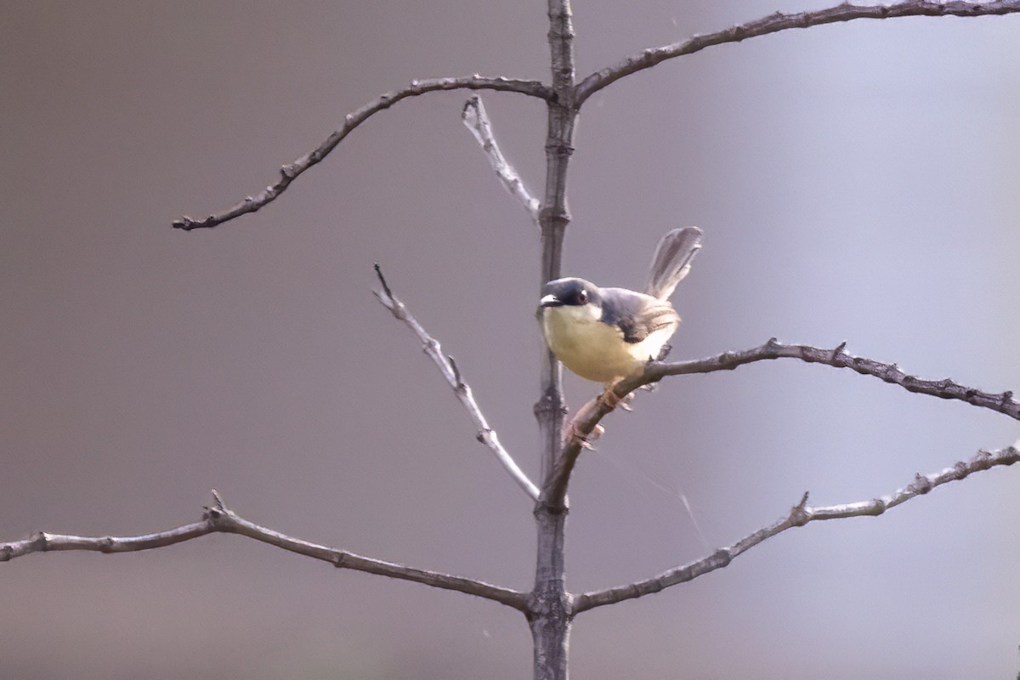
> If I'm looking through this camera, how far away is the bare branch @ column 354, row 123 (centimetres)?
It's roughly 55.6 cm from the lens.
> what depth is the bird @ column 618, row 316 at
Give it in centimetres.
62.9 cm from the camera.
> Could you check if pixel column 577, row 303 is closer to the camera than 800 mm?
Yep
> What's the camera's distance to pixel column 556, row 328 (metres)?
0.588 m or so.
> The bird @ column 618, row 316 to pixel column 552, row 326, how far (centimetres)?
Looks like 5.0 cm.
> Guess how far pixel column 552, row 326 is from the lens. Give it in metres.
Around 0.588 m.
